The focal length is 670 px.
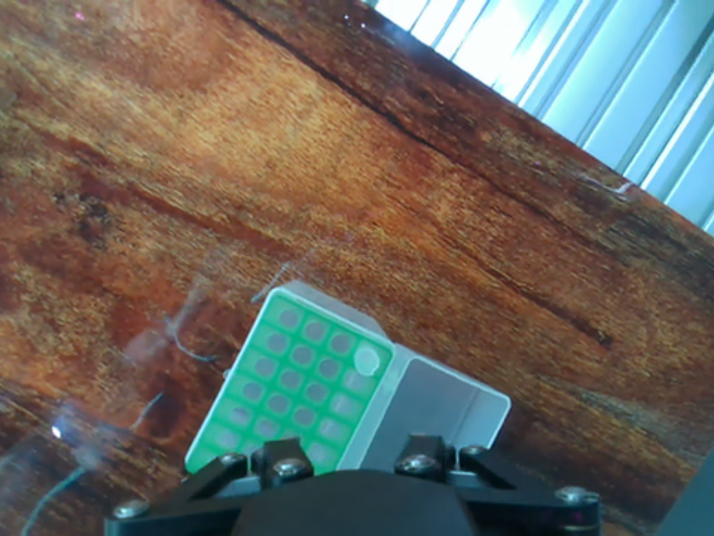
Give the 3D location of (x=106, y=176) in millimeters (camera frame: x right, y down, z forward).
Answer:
(-197, -72, 533)

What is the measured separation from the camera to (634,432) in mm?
559

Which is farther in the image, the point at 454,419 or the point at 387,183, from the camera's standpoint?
the point at 387,183

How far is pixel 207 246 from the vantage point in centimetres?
53.9

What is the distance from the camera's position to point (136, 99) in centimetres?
53.0

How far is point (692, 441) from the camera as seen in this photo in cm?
56.1

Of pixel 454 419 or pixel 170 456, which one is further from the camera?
pixel 170 456

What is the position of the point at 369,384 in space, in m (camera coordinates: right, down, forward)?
(0.008, 0.072, 0.413)

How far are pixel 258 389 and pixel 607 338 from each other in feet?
0.990

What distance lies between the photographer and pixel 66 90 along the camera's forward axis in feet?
1.732

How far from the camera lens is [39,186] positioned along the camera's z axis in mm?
532

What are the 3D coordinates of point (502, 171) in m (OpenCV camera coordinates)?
(0.117, -0.078, 0.541)

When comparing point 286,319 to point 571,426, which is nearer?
point 286,319

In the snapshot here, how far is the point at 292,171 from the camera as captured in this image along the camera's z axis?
537 millimetres

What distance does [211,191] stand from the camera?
1.759ft

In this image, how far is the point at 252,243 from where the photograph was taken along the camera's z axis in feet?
1.772

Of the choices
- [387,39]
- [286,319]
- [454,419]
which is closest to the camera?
[286,319]

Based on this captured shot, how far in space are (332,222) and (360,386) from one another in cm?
16.9

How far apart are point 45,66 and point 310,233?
0.241 metres

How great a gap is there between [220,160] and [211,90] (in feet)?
0.180

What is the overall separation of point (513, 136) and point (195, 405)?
337 millimetres

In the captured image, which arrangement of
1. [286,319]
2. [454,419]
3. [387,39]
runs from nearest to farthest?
[286,319] < [454,419] < [387,39]

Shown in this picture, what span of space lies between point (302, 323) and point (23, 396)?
10.92 inches
